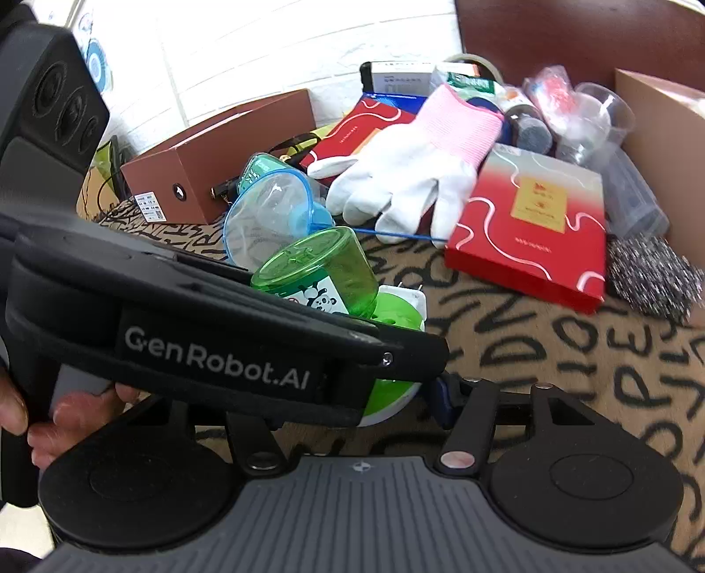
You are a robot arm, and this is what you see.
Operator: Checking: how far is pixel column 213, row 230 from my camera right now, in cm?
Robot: 35.1 centimeters.
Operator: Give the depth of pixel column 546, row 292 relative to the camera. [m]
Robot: 0.170 meters.
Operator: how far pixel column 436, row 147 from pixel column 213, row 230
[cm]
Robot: 25.9 centimeters.
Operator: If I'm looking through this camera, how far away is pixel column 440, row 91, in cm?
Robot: 23.9 centimeters.
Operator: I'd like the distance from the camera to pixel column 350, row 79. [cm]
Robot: 44.6 centimeters.
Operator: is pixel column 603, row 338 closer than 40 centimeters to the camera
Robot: Yep.
